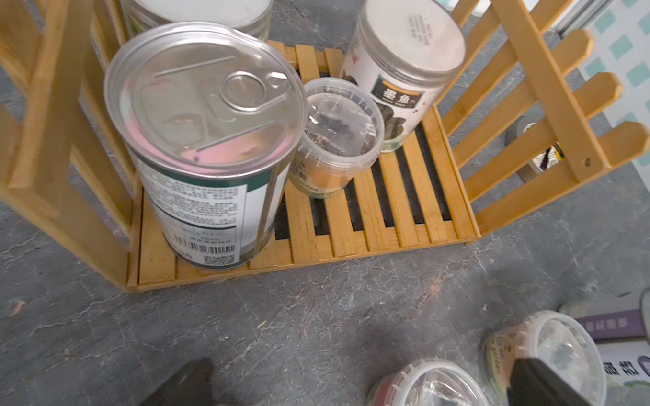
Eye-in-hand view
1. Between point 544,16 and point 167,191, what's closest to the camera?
Point 167,191.
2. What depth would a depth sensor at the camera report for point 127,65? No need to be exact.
13 centimeters.
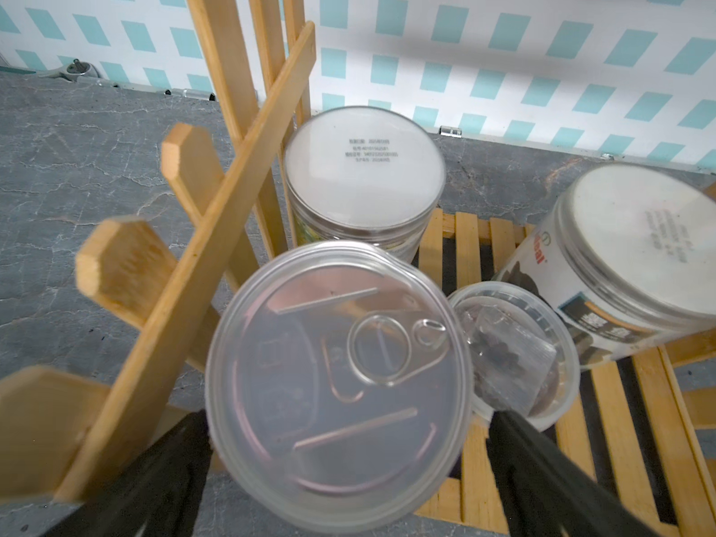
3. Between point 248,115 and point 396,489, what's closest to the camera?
Point 396,489.
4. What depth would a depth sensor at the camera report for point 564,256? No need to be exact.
16 centimeters.
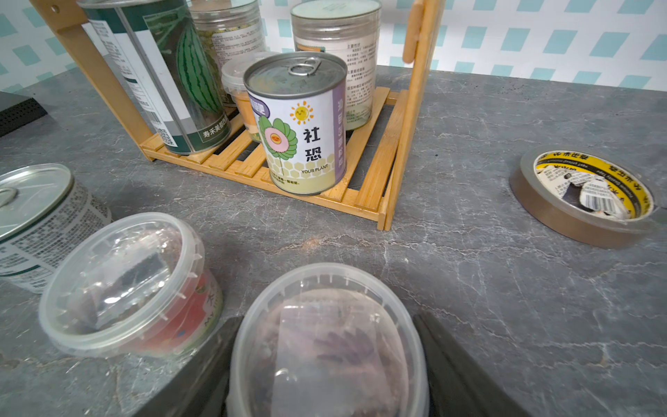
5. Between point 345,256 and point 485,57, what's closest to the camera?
Point 345,256.
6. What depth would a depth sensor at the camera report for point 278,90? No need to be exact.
16 centimeters.
